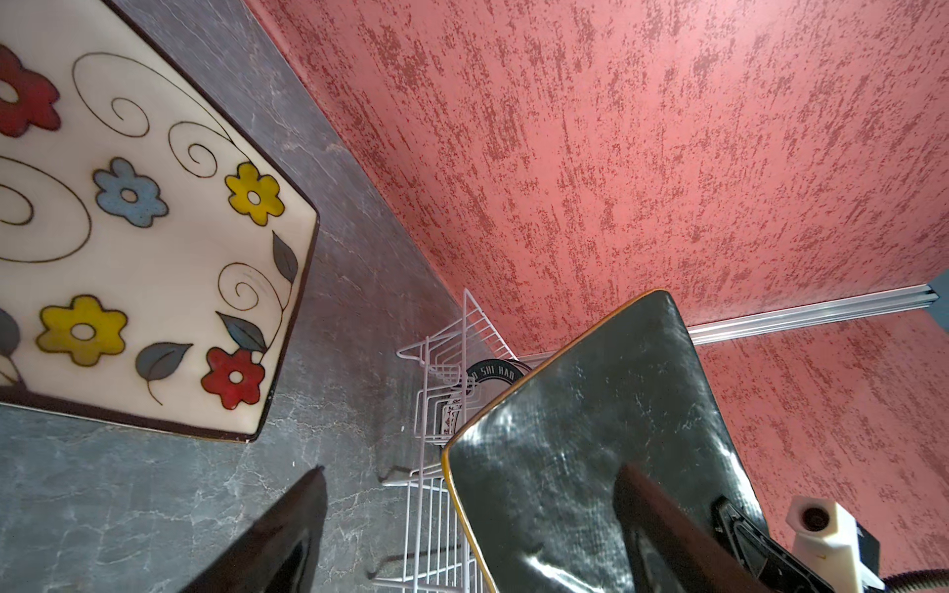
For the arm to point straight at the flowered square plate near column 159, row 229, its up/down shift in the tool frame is 3cm up.
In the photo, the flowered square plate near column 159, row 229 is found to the left of the gripper.
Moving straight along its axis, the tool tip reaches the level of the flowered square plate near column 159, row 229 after 15cm.
